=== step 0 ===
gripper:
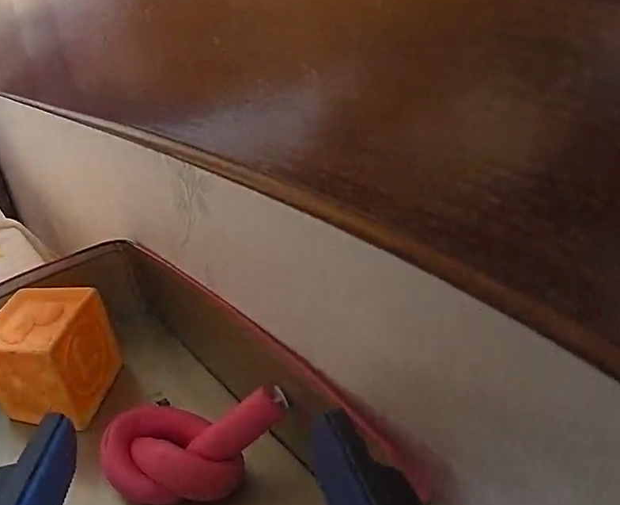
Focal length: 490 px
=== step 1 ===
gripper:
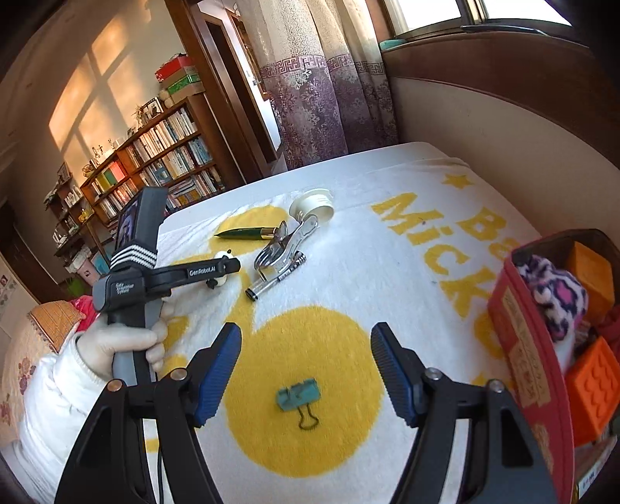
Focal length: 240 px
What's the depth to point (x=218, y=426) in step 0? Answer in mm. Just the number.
167

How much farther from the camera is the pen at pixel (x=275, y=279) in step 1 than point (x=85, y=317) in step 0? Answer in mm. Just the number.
56

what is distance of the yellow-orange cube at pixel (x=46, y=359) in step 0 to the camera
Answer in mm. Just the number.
183

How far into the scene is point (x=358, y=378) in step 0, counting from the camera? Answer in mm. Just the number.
134

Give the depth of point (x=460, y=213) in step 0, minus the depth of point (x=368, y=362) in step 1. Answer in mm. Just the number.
-98

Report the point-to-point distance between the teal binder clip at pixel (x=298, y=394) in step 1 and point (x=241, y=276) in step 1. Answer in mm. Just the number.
183

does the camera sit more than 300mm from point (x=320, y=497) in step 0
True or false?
False.

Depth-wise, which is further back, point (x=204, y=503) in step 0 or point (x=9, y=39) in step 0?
point (x=9, y=39) in step 0

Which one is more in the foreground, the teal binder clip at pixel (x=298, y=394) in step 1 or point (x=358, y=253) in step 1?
teal binder clip at pixel (x=298, y=394) in step 1

